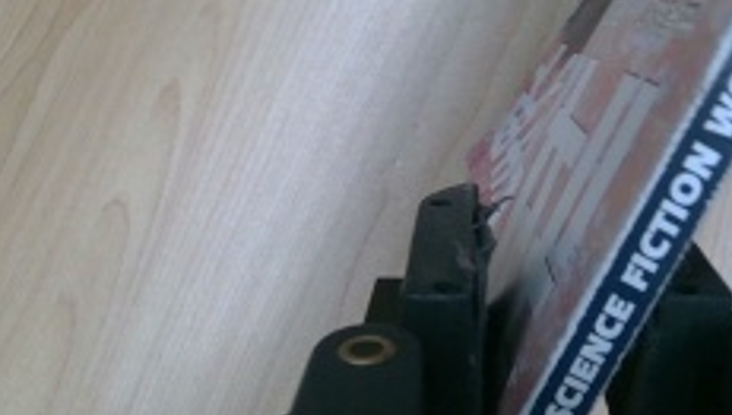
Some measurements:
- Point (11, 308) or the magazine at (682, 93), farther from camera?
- point (11, 308)
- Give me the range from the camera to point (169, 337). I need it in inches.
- 10.8 in
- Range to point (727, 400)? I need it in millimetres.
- 69 mm
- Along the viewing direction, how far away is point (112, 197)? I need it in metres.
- 0.283 m
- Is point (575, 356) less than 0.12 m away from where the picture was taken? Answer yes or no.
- yes
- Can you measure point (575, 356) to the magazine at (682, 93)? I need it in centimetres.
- 2.9 cm
